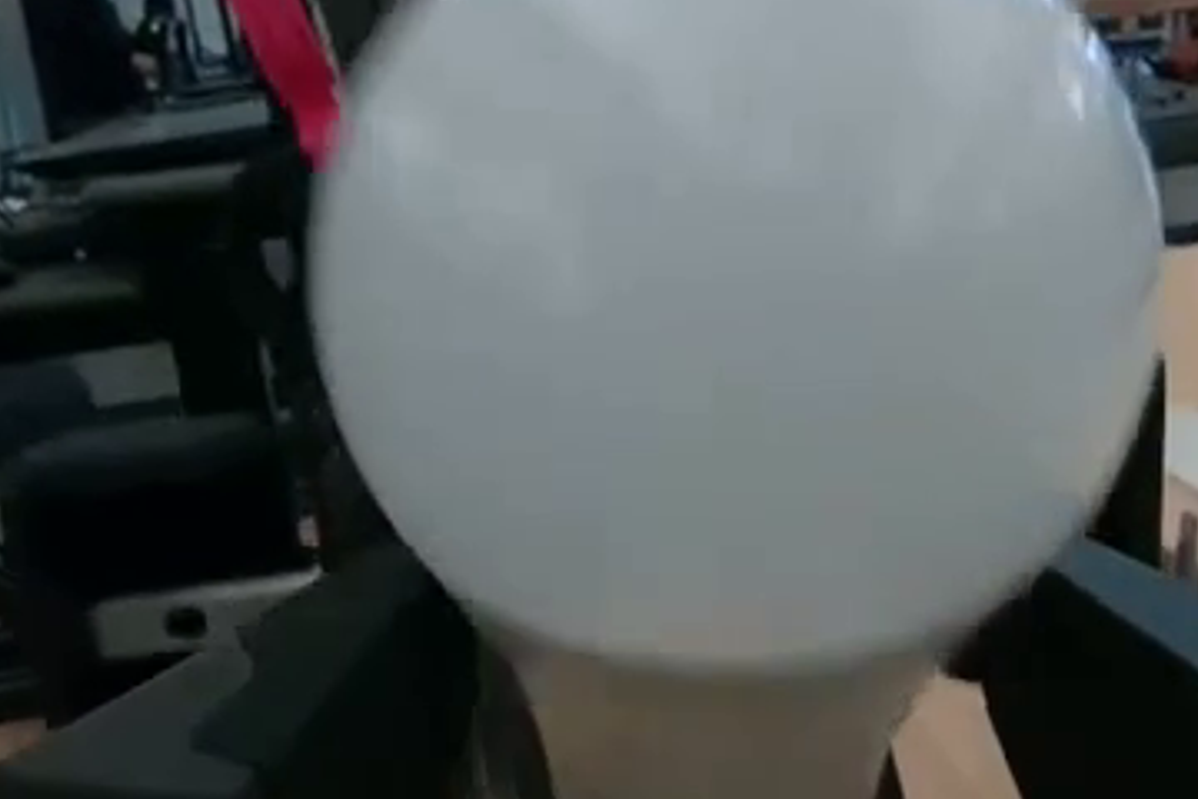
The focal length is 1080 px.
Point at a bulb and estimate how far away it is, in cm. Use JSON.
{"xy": [733, 248], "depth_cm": 6.2}
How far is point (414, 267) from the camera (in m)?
0.065
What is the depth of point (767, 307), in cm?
6.2
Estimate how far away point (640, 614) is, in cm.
6.4
